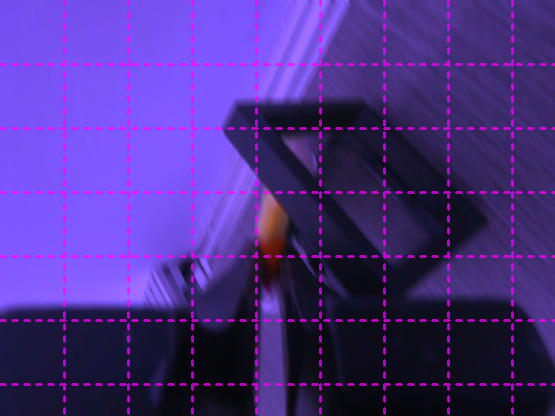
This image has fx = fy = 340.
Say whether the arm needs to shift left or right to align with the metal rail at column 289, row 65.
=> Right.
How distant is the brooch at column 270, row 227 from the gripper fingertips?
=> 2.7 cm.
